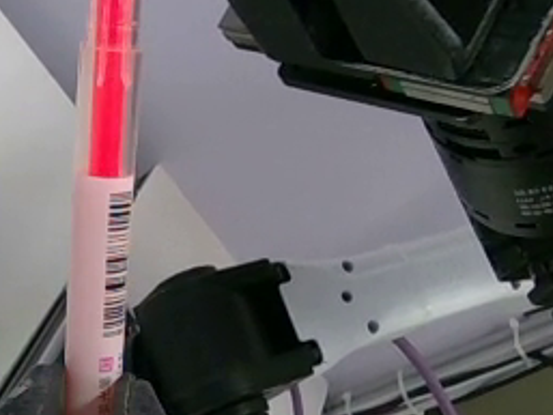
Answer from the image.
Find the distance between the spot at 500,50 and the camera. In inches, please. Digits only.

6.7

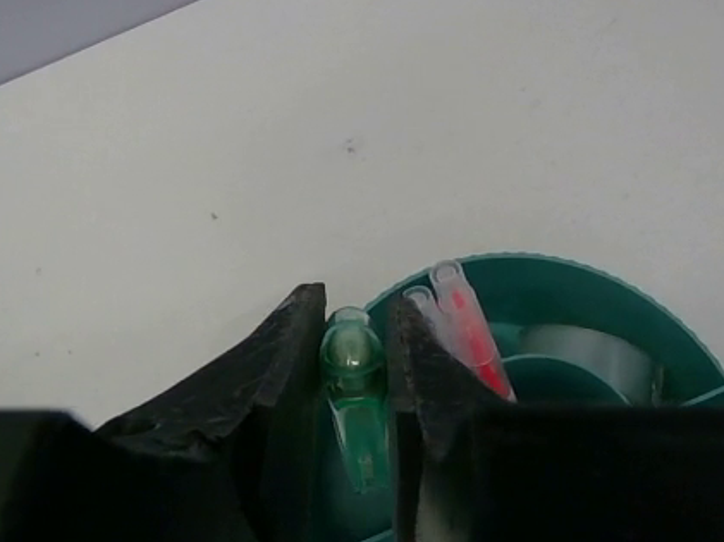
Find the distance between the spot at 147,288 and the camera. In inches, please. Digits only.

13.4

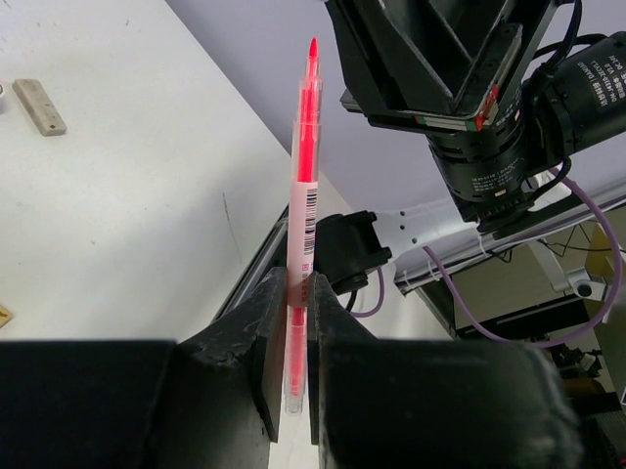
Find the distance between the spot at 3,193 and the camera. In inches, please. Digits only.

12.0

